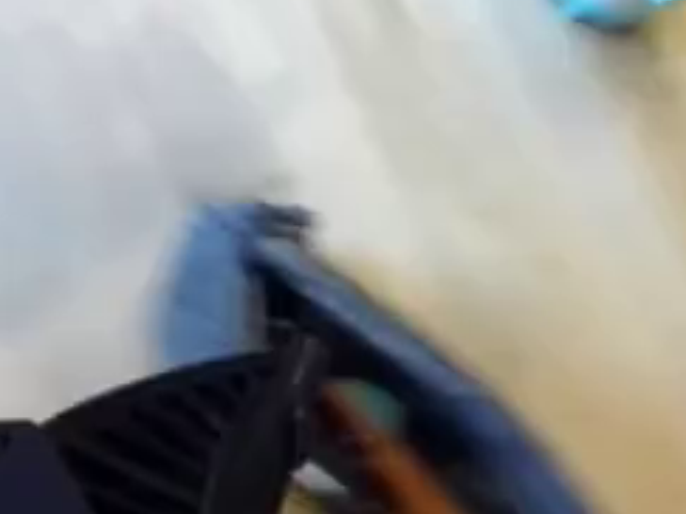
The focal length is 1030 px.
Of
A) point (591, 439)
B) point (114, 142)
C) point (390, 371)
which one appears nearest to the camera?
point (390, 371)

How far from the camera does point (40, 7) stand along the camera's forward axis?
0.52 m

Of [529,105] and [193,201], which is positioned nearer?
[193,201]

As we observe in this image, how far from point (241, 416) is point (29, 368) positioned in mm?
304

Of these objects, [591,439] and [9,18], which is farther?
[9,18]

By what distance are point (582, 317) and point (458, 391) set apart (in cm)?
12.9

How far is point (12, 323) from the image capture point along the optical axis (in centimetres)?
45.6

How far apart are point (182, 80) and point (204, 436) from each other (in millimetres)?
373

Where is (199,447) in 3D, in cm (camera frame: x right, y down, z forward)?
(-2.1, 2.8, 15.9)

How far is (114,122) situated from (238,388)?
349 mm

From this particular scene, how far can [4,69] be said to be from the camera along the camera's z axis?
1.656 feet

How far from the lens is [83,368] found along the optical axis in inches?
17.71

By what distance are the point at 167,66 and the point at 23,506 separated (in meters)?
0.40

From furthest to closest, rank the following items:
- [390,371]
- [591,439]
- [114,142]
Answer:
[114,142] > [591,439] > [390,371]

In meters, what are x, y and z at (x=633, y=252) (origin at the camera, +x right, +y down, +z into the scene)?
(0.144, -0.002, 0.501)

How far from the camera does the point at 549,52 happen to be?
0.55 metres

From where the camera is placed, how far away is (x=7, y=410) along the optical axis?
0.44 meters

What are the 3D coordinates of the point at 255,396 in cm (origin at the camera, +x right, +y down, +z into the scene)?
(-1.3, 2.2, 17.0)

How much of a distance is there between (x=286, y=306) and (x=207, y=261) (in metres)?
0.04

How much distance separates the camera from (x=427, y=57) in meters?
0.54

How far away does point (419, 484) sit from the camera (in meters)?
0.40

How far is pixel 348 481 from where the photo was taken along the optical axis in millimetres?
400

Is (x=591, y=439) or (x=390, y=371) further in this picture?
(x=591, y=439)
